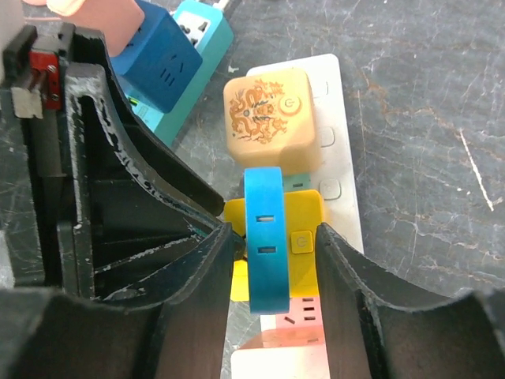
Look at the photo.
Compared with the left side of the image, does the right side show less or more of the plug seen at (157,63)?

Less

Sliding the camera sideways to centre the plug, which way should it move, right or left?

Left

